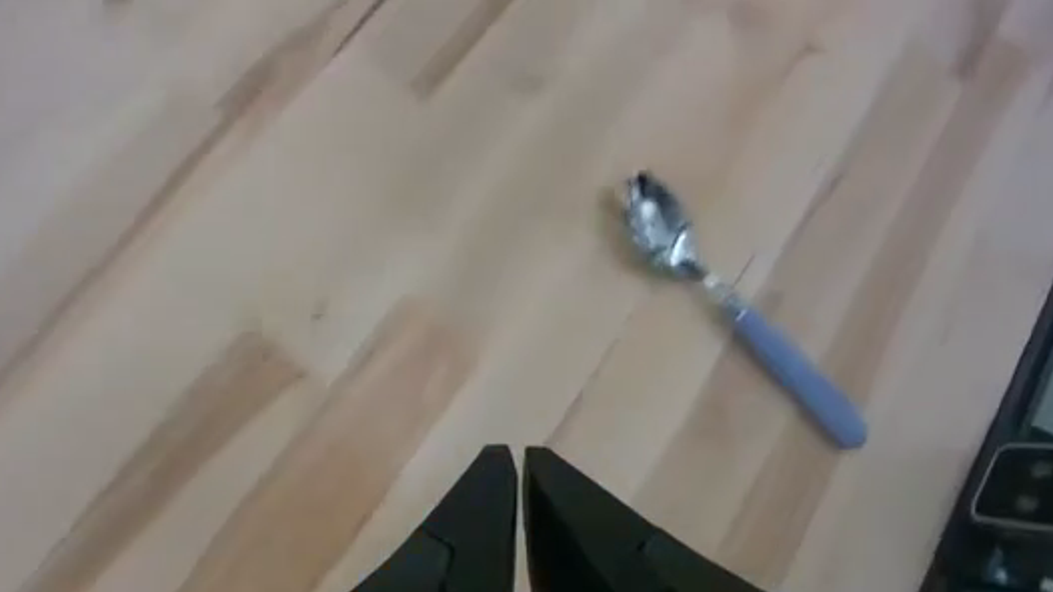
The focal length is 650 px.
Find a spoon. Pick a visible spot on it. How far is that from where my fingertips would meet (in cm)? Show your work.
Where the fingertips would meet: pixel (520, 473), depth: about 11.0 cm
Spoon: pixel (657, 217), depth: about 30.3 cm
Ahead = object depth - fingertip depth = 30.3 - 11.0 = 19.3 cm
Right of the fingertips: about 8.2 cm
Down from the fingertips: about -8.6 cm
Straight-line distance = sqrt(ahead^2 + right^2 + down^2) = sqrt(19.3^2 + 8.2^2 + (-8.6)^2) = 22.7 cm
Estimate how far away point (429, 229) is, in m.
0.283
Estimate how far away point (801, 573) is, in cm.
29.4
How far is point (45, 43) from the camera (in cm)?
26.1
